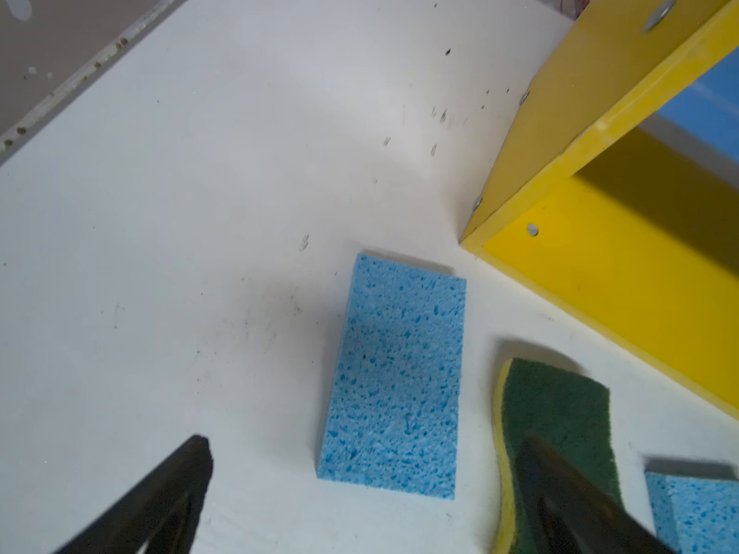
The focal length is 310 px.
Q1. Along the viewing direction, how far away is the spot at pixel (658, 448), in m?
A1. 0.22 metres.

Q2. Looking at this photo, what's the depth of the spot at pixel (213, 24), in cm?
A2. 25 centimetres.

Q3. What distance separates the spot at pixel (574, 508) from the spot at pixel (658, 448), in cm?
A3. 22 centimetres.

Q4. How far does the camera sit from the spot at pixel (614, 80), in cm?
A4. 13 centimetres.

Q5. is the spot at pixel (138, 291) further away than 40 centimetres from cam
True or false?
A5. False.

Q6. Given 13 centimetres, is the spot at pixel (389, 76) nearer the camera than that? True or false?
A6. False.

